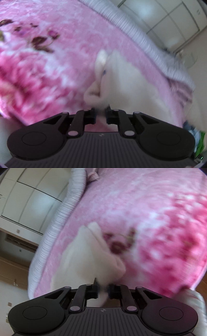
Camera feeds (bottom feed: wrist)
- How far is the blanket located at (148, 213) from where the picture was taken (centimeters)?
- 15.3 cm.
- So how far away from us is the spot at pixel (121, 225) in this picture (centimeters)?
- 20.3 cm.
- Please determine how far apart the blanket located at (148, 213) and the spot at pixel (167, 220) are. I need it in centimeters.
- 4.4 cm.
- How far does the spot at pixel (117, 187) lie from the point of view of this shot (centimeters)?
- 28.8 cm.
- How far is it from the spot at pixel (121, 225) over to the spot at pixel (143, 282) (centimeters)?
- 13.2 cm.
